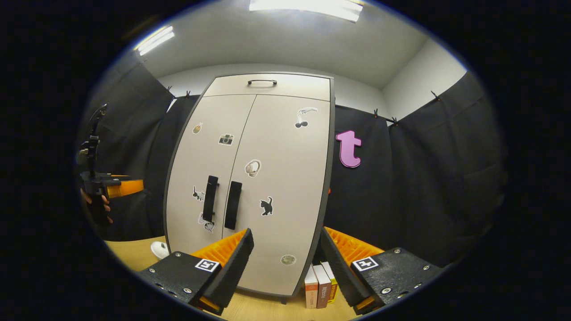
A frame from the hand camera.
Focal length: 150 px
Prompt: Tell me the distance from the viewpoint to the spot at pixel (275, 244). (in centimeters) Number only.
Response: 33.7

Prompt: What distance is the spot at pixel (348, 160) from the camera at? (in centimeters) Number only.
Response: 87.3

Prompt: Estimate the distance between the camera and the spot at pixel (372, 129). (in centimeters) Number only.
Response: 93.5

